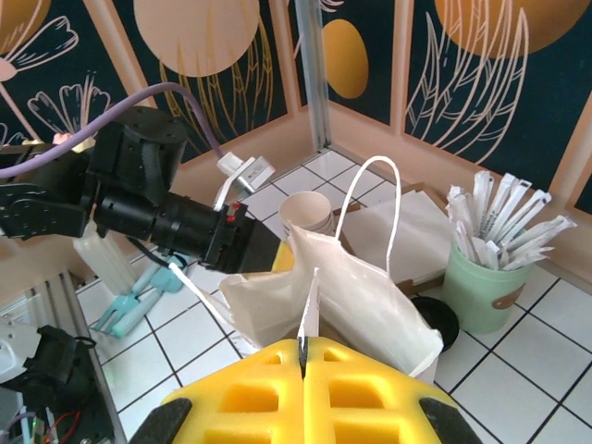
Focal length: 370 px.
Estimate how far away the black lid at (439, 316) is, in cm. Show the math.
Actual size ~ 7.5 cm
Edges: (427, 297), (454, 340)
Apparent size = sqrt((454 - 427)**2 + (340 - 297)**2) = 51 px
Distance = focal length * actual size / apparent size = 370 * 7.5 / 51 = 54.4 cm
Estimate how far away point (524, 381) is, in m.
0.51
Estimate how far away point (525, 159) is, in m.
0.61
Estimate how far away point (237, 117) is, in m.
0.87
